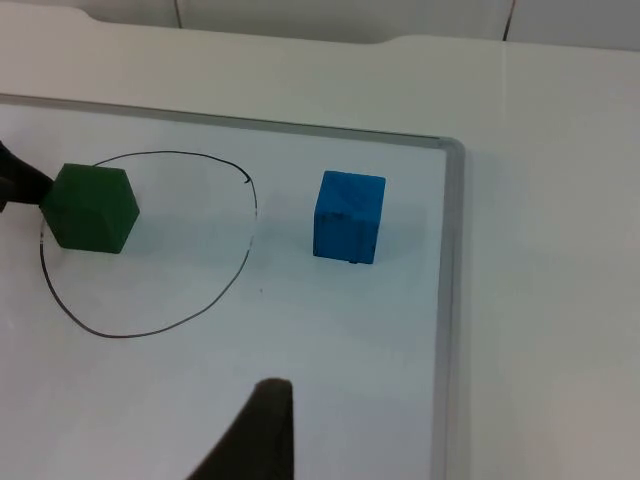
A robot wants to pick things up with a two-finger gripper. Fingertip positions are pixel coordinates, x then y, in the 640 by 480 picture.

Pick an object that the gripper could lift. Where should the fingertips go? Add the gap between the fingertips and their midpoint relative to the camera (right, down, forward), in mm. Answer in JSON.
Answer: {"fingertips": [[305, 215], [394, 228]], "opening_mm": 72, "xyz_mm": [25, -28, 491]}

